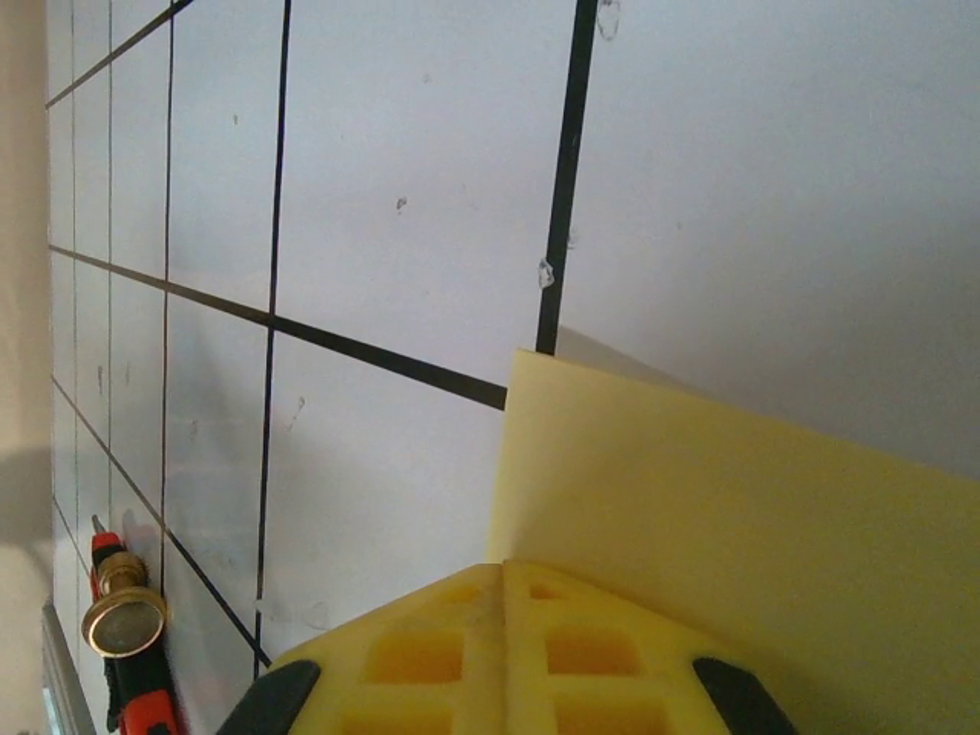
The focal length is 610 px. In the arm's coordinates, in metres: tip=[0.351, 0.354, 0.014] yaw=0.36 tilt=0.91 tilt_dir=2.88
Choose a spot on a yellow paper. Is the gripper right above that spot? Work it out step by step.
Yellow paper: pixel (821, 552)
Spot straight below the gripper: (529, 587)
Offset right in the picture ≈ 0.045 m
Offset up in the picture ≈ 0.014 m
Picture right, in the arm's axes = (cos(yaw), sin(yaw)) = (cos(0.36), sin(0.36)) = (0.936, 0.352)
Picture up, in the arm's axes = (-sin(yaw), cos(yaw)) = (-0.352, 0.936)
Move = offset right · picture right + offset up · picture up = 0.045 · (0.936, 0.352) + 0.014 · (-0.352, 0.936) = (0.037, 0.029) m
Target = tip + move = (0.351, 0.354) + (0.037, 0.029) = (0.388, 0.383) m
Distance to move = √(0.037² + 0.029²) = 0.047 m
Lined up (within 0.02 m)? 0.047 ≥ 0.02, so no
